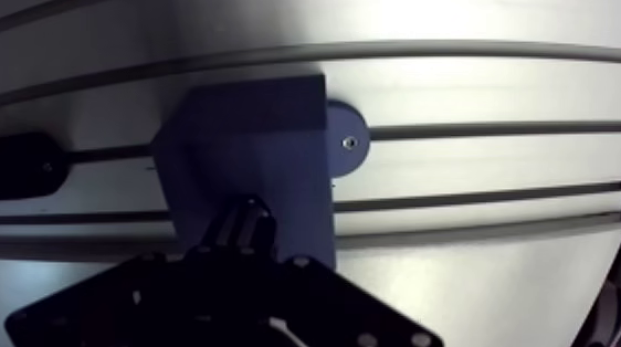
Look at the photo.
[request] Identify the one closer to the camera: pixel 147,203 or pixel 162,105.
[a] pixel 147,203
[b] pixel 162,105
[reply] b
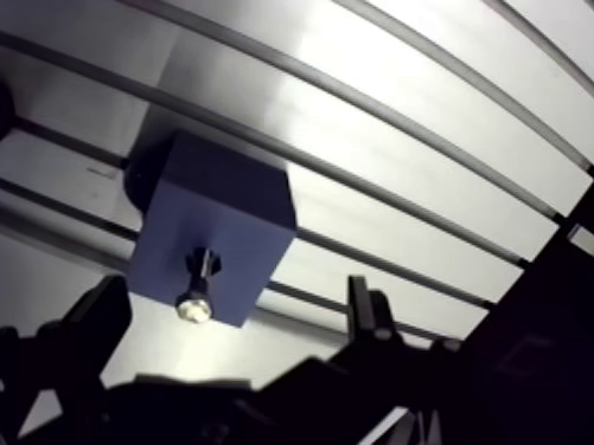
[request] Identify the one closer to the camera: pixel 55,65 or pixel 419,218.
[a] pixel 55,65
[b] pixel 419,218
[reply] a
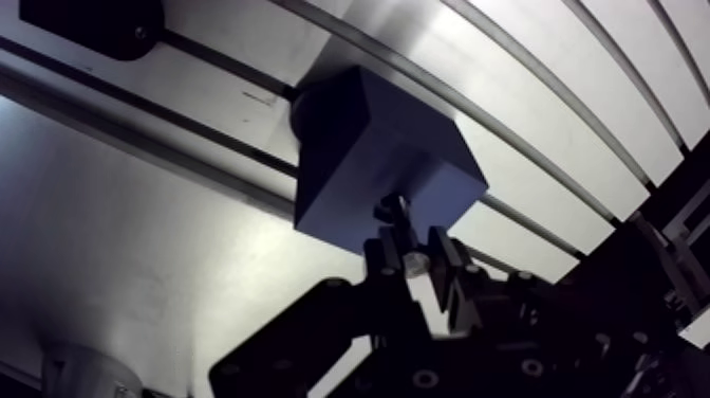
[request] Identify the one closer to the camera: pixel 277,179 or pixel 431,312.
[a] pixel 431,312
[b] pixel 277,179
[reply] b
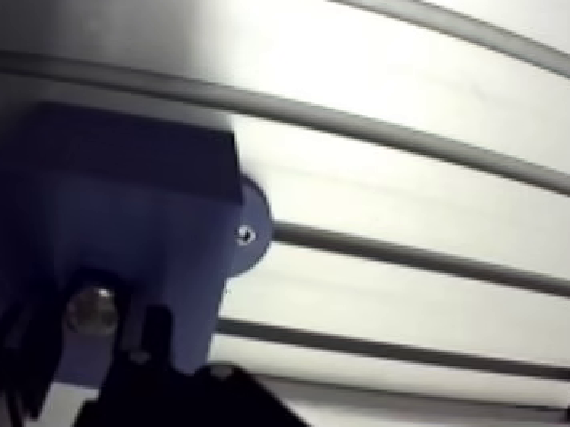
[request] Identify the one closer to the camera: pixel 329,399 or pixel 264,173.
[a] pixel 264,173
[b] pixel 329,399
[reply] a
